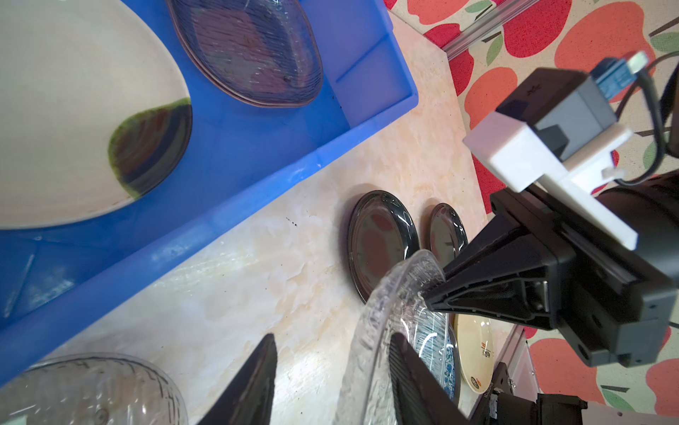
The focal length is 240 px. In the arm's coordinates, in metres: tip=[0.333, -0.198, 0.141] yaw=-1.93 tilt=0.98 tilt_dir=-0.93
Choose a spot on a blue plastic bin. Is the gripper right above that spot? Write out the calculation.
Blue plastic bin: at (74, 269)
Where the gripper would land: (230, 317)
Error right in the image: about -0.093 m
Error up in the image: about 0.030 m
Image right, in the arm's axes = (cos(yaw), sin(yaw)) = (cos(-1.93), sin(-1.93)) = (-0.352, -0.936)
Image up, in the arm's axes = (-sin(yaw), cos(yaw)) = (0.936, -0.352)
Move = error right * image right + error up * image up = -0.093 * (-0.352, -0.936) + 0.030 * (0.936, -0.352) = (0.061, 0.076) m
New position = tip + move = (0.333, -0.198) + (0.061, 0.076) = (0.394, -0.122) m
Distance to move = sqrt(0.061^2 + 0.076^2) = 0.097 m
Lined up (within 0.02 m)? 0.097 >= 0.02, so no
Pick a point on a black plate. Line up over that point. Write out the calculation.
Black plate: at (383, 241)
Where the gripper would land: (230, 317)
Error right in the image: about 0.187 m
Error up in the image: about 0.077 m
Image right, in the arm's axes = (cos(yaw), sin(yaw)) = (cos(-1.93), sin(-1.93)) = (-0.352, -0.936)
Image up, in the arm's axes = (-sin(yaw), cos(yaw)) = (0.936, -0.352)
Move = error right * image right + error up * image up = 0.187 * (-0.352, -0.936) + 0.077 * (0.936, -0.352) = (0.006, -0.202) m
New position = tip + move = (0.333, -0.198) + (0.006, -0.202) = (0.339, -0.400) m
Distance to move = sqrt(0.006^2 + (-0.202)^2) = 0.202 m
Lined up to begin with (within 0.02 m)? 0.202 >= 0.02, so no
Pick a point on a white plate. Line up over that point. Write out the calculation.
White plate: at (93, 80)
Where the gripper would land: (230, 317)
Error right in the image: about -0.108 m
Error up in the image: about 0.140 m
Image right, in the arm's axes = (cos(yaw), sin(yaw)) = (cos(-1.93), sin(-1.93)) = (-0.352, -0.936)
Image up, in the arm's axes = (-sin(yaw), cos(yaw)) = (0.936, -0.352)
Move = error right * image right + error up * image up = -0.108 * (-0.352, -0.936) + 0.140 * (0.936, -0.352) = (0.169, 0.052) m
New position = tip + move = (0.333, -0.198) + (0.169, 0.052) = (0.502, -0.146) m
Distance to move = sqrt(0.169^2 + 0.052^2) = 0.177 m
Lined up to begin with (within 0.02 m)? 0.177 >= 0.02, so no
